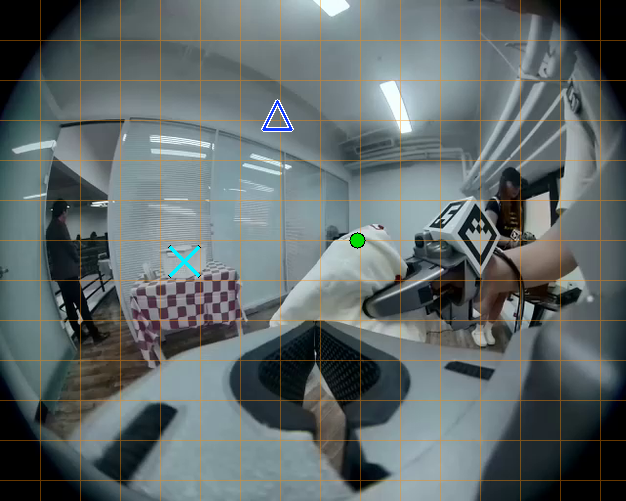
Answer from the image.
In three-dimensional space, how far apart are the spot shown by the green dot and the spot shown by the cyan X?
Around 116 cm.
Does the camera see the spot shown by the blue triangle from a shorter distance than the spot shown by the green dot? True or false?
false
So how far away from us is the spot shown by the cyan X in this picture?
About 83 cm from the camera.
